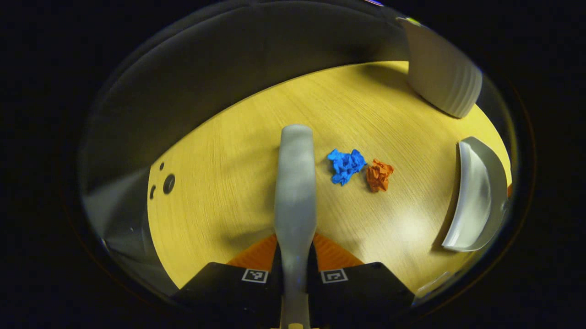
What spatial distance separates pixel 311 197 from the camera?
0.12 m

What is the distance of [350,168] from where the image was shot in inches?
6.56

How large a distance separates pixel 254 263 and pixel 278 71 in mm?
352

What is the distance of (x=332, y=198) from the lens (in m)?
0.17

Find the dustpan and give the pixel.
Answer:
[474, 196]

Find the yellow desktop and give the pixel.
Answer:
(219, 183)

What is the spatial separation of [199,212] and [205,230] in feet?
0.12

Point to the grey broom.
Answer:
(295,183)

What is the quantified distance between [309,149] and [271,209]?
3.86 inches

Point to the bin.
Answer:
(441,77)

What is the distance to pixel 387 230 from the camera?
13.4 cm

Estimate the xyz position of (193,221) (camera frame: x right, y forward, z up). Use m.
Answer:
(-0.171, 0.194, -0.105)

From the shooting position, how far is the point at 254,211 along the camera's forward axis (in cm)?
18.1

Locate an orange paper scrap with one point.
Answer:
[379,174]

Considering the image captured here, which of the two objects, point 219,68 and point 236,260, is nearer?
point 236,260

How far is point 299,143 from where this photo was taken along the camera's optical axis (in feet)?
0.46

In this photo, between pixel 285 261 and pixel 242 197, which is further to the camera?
pixel 242 197

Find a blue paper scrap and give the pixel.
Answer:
[345, 165]

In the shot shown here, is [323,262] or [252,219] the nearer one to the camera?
[323,262]

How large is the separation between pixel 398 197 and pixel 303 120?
19.2 centimetres

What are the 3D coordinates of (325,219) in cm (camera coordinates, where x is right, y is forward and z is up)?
(3.8, 15.9, -6.8)

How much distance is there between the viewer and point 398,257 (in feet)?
0.37

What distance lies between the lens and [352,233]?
14.4 cm
